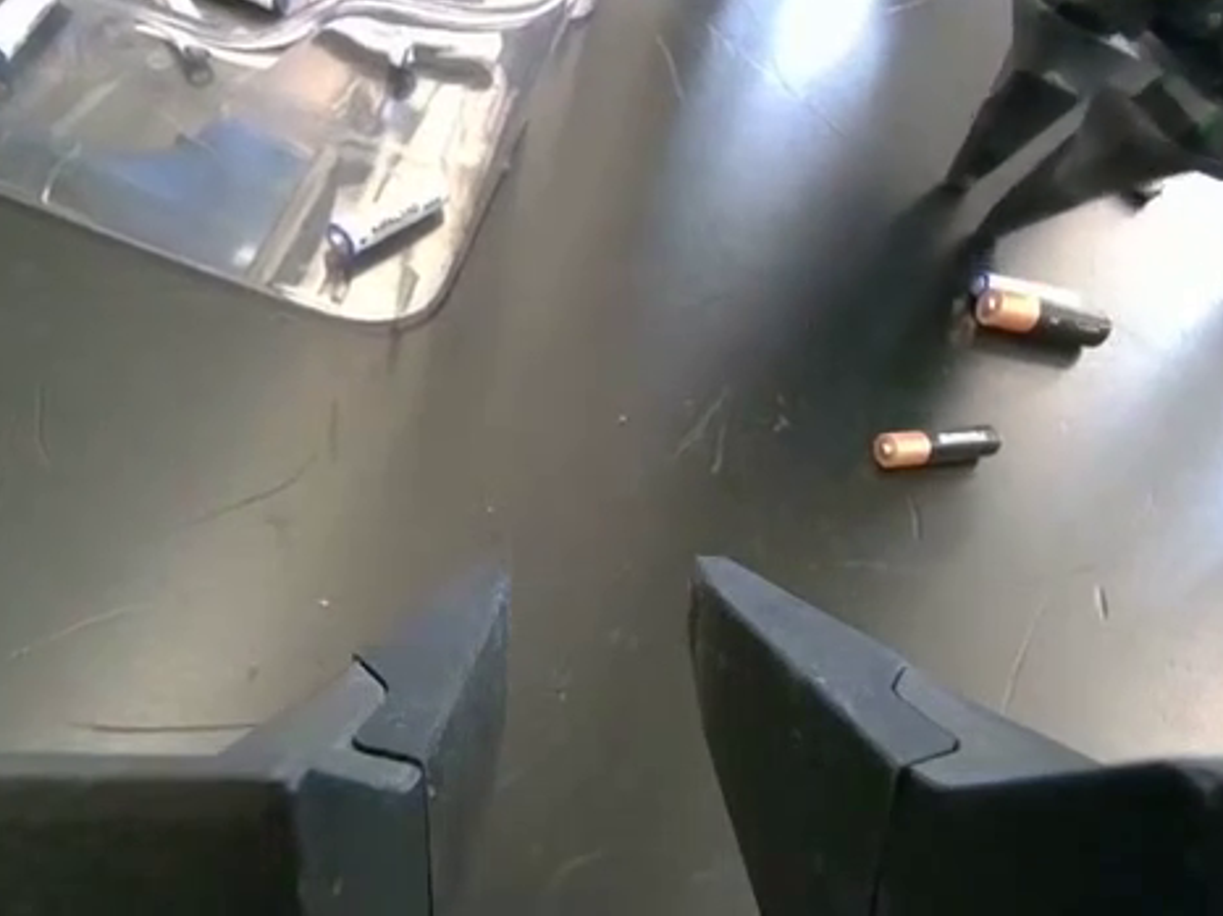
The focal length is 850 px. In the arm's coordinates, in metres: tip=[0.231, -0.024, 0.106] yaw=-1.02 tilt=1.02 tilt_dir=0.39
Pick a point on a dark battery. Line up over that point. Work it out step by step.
Dark battery: pixel (906, 447)
Going straight down, the gripper lands at: (455, 794)
Gap right in the image ~ 0.130 m
Gap up in the image ~ 0.105 m
Image right, in the arm's axes = (cos(yaw), sin(yaw)) = (cos(-1.02), sin(-1.02)) = (0.523, -0.852)
Image up, in the arm's axes = (-sin(yaw), cos(yaw)) = (0.852, 0.523)
Move = gap right * image right + gap up * image up = 0.130 * (0.523, -0.852) + 0.105 * (0.852, 0.523) = (0.157, -0.056) m
Target = tip + move = (0.231, -0.024) + (0.157, -0.056) = (0.388, -0.080) m
Distance to move = sqrt(0.157**2 + (-0.056)**2) = 0.167 m
Lined up before moving (within 0.02 m)? 0.167 >= 0.02, so no
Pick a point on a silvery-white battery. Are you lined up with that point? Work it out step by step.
Silvery-white battery: pixel (358, 234)
Going straight down, the gripper lands at: (455, 794)
Gap right in the image ~ -0.040 m
Gap up in the image ~ 0.154 m
Image right, in the arm's axes = (cos(yaw), sin(yaw)) = (cos(-1.02), sin(-1.02)) = (0.523, -0.852)
Image up, in the arm's axes = (-sin(yaw), cos(yaw)) = (0.852, 0.523)
Move = gap right * image right + gap up * image up = -0.040 * (0.523, -0.852) + 0.154 * (0.852, 0.523) = (0.110, 0.115) m
Target = tip + move = (0.231, -0.024) + (0.110, 0.115) = (0.341, 0.091) m
Distance to move = sqrt(0.110**2 + 0.115**2) = 0.159 m
Lined up (within 0.02 m)? 0.159 >= 0.02, so no
